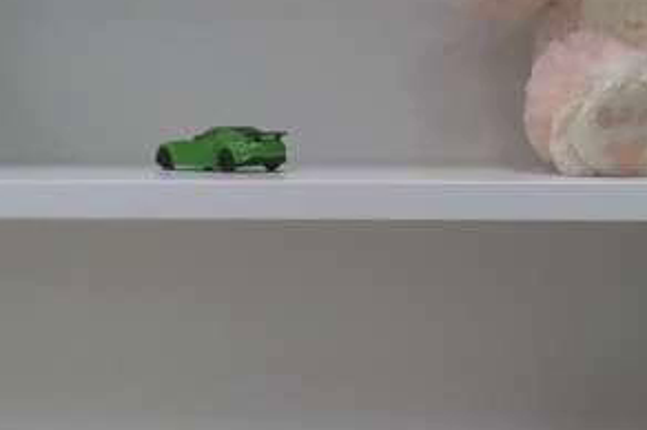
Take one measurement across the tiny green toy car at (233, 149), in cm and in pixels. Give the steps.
Real size ≈ 7.4 cm
Edges: (160, 149), (286, 149)
Size in pixels = 286 - 160 = 126 px
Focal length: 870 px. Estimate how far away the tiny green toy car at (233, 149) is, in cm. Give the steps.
Distance from the camera = focal length · real size / size in pixels = 870 · 7.4 / 126 = 51.1 cm
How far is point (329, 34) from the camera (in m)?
0.626
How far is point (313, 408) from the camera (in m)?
0.676
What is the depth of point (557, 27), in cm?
52.1
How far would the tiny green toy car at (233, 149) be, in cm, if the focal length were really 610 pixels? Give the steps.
Distance from the camera = focal length · real size / size in pixels = 610 · 7.4 / 126 = 35.8 cm
